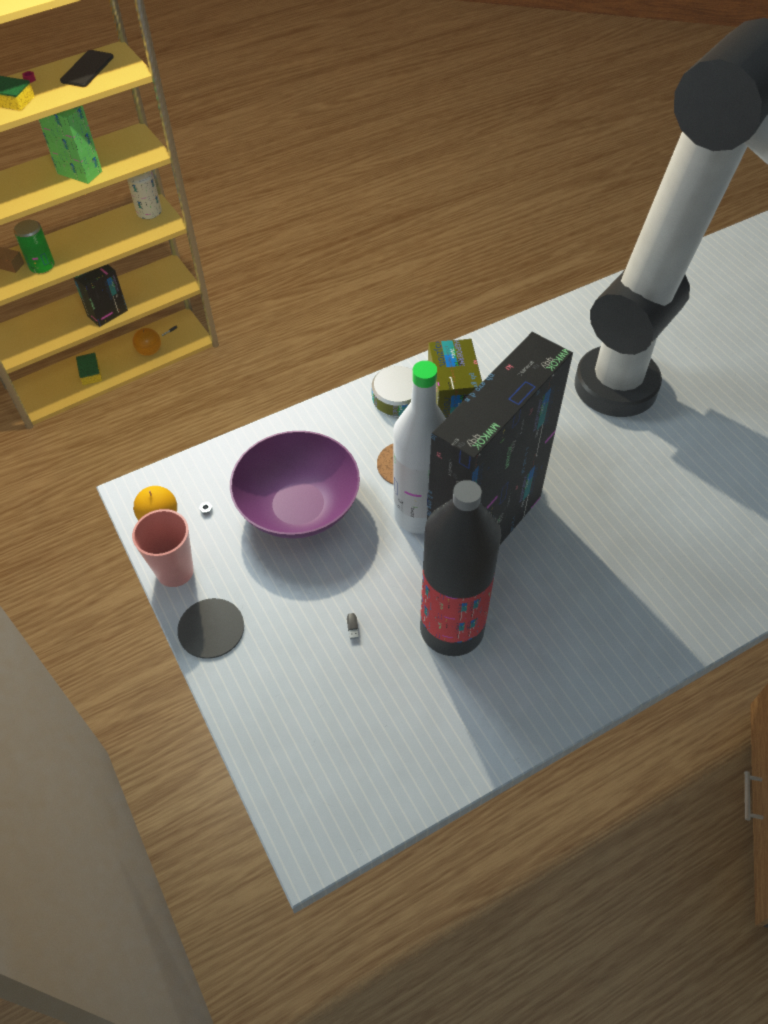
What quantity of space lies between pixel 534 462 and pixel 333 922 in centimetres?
112.5

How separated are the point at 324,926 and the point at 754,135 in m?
1.589

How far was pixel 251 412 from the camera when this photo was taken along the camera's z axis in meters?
2.612

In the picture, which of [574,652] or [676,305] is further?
[676,305]

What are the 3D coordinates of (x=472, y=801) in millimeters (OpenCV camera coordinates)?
(107, 350, 1090)

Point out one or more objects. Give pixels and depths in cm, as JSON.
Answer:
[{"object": "bottle", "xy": [415, 449], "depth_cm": 116.0}, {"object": "box", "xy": [503, 433], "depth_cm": 104.5}]

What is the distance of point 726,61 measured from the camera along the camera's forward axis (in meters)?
0.965

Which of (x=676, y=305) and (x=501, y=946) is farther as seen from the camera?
(x=501, y=946)

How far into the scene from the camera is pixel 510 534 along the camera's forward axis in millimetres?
1312

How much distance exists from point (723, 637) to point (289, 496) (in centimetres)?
64.4

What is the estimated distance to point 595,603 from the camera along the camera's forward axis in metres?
1.245

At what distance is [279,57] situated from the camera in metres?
3.733

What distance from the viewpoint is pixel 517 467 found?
1165mm

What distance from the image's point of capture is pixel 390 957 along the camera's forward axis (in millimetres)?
1785

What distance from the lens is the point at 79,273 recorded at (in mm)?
2327

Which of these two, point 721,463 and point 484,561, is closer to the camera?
point 484,561

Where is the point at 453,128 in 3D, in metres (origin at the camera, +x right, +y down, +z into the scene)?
(0.264, -1.459, 3.427)

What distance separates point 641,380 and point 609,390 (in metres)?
0.052
